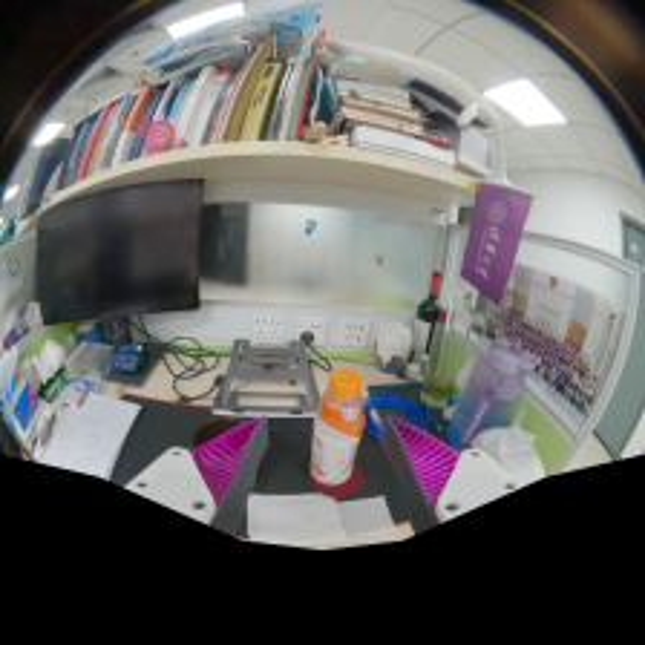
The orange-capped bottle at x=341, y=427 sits 27.4 cm from the camera.
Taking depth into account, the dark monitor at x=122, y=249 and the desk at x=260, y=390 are 47.1 cm apart.
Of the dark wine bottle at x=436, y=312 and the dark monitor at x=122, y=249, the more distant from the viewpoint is the dark wine bottle.
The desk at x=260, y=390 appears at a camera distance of 53.7 cm.
